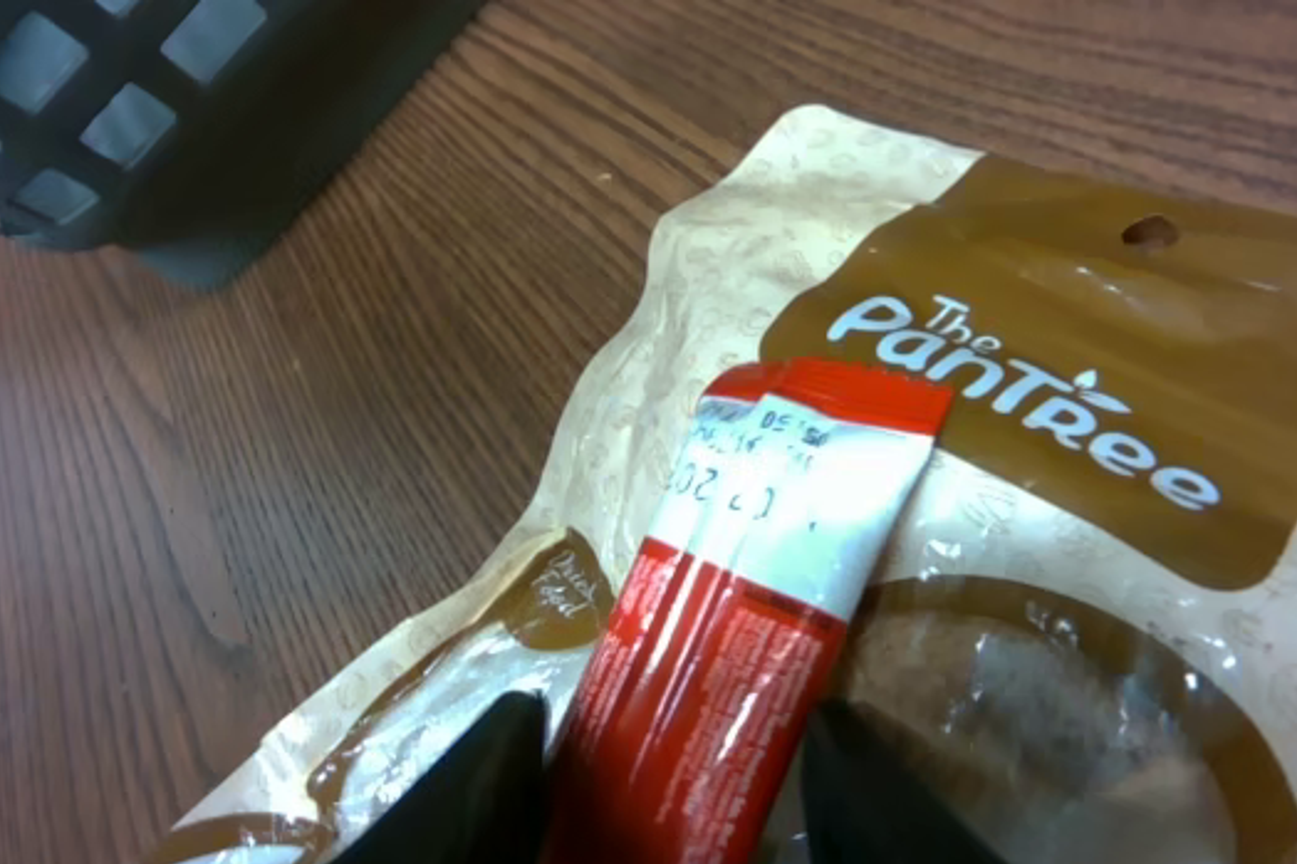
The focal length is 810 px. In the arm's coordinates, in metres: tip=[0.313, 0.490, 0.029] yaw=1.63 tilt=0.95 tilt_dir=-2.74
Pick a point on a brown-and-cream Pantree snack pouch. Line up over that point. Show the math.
Brown-and-cream Pantree snack pouch: at (1159, 659)
Where the gripper would land: (679, 737)
Error right in the image ≈ 0.051 m
Error up in the image ≈ 0.006 m
Image right, in the arm's axes = (cos(yaw), sin(yaw)) = (cos(1.63), sin(1.63)) = (-0.059, 0.998)
Image up, in the arm's axes = (-sin(yaw), cos(yaw)) = (-0.998, -0.059)
Move = error right · image right + error up · image up = 0.051 · (-0.059, 0.998) + 0.006 · (-0.998, -0.059) = (-0.009, 0.051) m
Goal = tip + move = (0.313, 0.490) + (-0.009, 0.051) = (0.304, 0.541) m
Distance to move = √((-0.009)² + 0.051²) = 0.052 m
Lined up to begin with (within 0.02 m)? 0.052 ≥ 0.02, so no
